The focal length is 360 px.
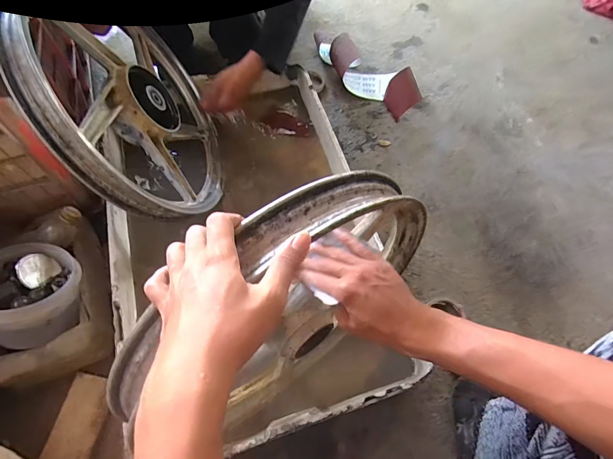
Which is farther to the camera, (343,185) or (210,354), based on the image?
(343,185)

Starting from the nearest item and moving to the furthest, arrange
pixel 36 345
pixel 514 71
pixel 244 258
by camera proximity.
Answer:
pixel 244 258
pixel 36 345
pixel 514 71

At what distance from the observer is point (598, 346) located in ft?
1.20

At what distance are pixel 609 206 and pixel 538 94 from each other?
1.365 feet

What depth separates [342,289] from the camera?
0.37 m

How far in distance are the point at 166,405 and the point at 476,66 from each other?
47.02 inches

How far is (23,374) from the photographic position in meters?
0.61

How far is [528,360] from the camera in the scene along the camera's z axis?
0.960 feet

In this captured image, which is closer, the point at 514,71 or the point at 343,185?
the point at 343,185

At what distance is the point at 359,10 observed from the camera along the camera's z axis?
1.19 meters

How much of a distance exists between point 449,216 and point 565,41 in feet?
2.85

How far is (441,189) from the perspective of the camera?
850 millimetres

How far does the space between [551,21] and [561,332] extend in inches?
39.90

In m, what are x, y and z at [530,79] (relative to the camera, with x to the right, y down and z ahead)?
(0.671, -0.451, 1.035)

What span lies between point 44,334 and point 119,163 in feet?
1.24

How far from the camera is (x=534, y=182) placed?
0.86m

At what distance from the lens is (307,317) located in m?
0.45

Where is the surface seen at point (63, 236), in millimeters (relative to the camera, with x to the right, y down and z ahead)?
(-440, 13, 676)

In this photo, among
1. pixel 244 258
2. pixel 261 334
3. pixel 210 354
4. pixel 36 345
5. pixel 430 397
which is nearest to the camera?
pixel 210 354

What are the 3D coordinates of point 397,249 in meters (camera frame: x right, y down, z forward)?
(0.146, 0.032, 0.565)

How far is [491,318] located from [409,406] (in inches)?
9.47

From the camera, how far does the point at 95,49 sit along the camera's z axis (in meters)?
0.62

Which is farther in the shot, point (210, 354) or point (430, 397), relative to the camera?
point (430, 397)
